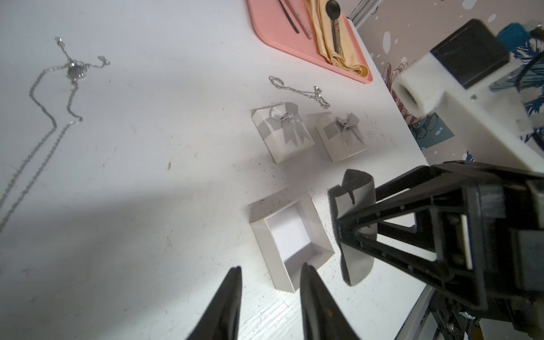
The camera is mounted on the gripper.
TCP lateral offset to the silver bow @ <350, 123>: right by 14.0 centimetres
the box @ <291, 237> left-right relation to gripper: right
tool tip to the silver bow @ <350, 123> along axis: 26.9 centimetres
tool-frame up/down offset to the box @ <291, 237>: down by 9.5 centimetres
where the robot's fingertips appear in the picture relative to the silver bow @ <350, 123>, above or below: below
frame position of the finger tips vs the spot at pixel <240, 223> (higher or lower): lower
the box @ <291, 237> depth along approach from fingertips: 11.4 centimetres
